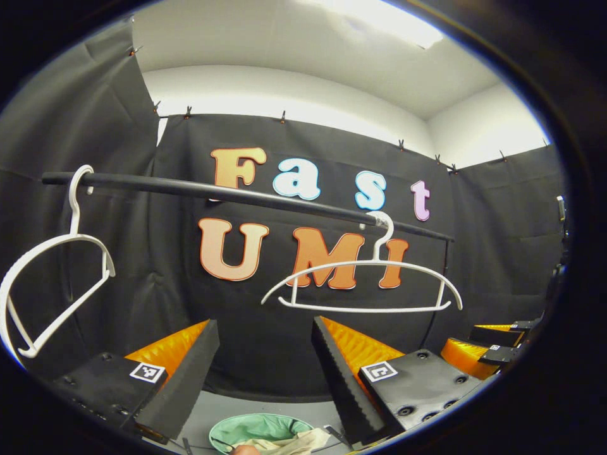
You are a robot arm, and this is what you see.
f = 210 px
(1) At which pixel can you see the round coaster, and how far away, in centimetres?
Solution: The camera can't see the round coaster from here.
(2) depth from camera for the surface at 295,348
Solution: It's roughly 89.2 cm from the lens.
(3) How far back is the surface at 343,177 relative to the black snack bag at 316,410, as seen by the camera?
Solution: I can't see the black snack bag here.
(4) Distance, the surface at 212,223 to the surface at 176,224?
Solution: I get 21.0 cm.
